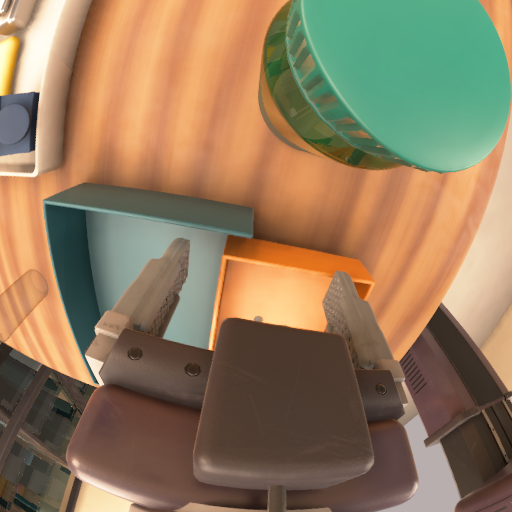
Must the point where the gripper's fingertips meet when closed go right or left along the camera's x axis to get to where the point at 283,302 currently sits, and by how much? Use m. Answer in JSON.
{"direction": "right", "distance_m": 0.021}

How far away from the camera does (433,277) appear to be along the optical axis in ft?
0.714

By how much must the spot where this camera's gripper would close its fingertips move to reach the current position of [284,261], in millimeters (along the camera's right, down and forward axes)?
(16, -8, 2)

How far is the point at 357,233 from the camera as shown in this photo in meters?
0.194

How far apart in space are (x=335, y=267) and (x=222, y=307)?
102mm

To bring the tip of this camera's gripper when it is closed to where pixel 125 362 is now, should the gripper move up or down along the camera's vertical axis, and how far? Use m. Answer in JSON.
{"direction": "down", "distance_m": 0.019}

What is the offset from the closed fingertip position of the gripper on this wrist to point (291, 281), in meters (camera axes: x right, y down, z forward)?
(0.026, 0.009, 0.039)

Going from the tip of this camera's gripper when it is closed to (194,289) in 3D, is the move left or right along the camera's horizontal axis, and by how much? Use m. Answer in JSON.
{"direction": "left", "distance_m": 0.059}

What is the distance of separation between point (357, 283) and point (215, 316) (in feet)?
0.371

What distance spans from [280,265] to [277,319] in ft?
0.262

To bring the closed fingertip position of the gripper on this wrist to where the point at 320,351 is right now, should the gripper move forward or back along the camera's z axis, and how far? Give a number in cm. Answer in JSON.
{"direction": "back", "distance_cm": 10.8}

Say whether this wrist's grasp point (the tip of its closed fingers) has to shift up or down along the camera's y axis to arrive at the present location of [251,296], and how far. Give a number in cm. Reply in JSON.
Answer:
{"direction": "down", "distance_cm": 2.3}

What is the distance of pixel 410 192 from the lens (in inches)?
6.95

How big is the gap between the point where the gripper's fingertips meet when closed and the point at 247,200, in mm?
59

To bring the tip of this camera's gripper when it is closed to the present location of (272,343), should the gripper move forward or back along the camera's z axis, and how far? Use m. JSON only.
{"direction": "back", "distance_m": 0.108}

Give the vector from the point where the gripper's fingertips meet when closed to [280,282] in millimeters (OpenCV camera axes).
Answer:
(17, 10, 39)

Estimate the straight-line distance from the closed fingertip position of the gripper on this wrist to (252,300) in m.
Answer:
0.054

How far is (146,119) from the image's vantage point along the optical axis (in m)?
0.150

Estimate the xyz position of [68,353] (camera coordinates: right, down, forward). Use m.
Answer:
(-0.290, 0.151, 0.279)

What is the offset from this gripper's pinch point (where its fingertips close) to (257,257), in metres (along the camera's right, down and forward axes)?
(-0.002, -0.010, -0.001)
